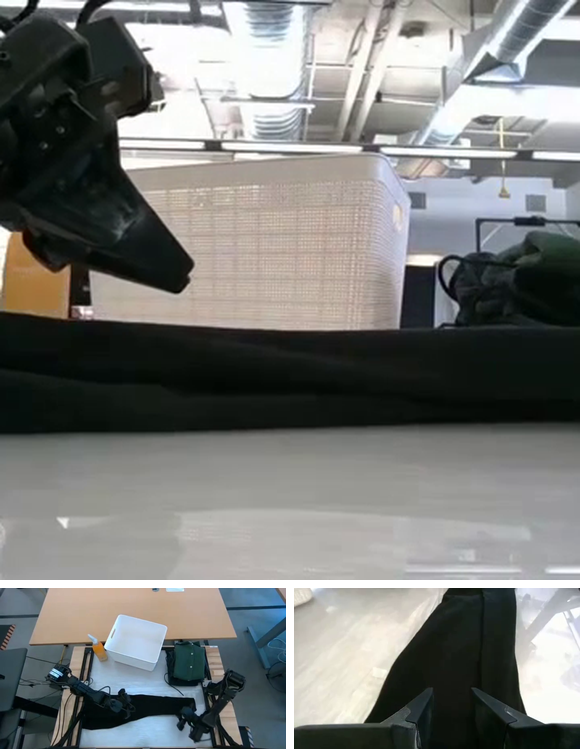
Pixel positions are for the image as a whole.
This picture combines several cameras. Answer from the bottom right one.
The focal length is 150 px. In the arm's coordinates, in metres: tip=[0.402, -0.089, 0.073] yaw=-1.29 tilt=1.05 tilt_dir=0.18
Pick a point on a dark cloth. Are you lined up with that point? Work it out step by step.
Dark cloth: pixel (463, 646)
Going straight down, the gripper lands at: (439, 722)
Offset right in the picture ≈ 0.034 m
Offset up in the picture ≈ 0.105 m
Picture right, in the arm's axes = (cos(yaw), sin(yaw)) = (cos(-1.29), sin(-1.29)) = (0.277, -0.961)
Picture up, in the arm's axes = (-sin(yaw), cos(yaw)) = (0.961, 0.277)
Move = offset right × picture right + offset up × picture up = 0.034 × (0.277, -0.961) + 0.105 × (0.961, 0.277) = (0.110, -0.004) m
New position = tip + move = (0.402, -0.089) + (0.110, -0.004) = (0.512, -0.093) m
Length of the move = √(0.110² + (-0.004)²) = 0.110 m
Lined up (within 0.02 m)? 0.110 ≥ 0.02, so no
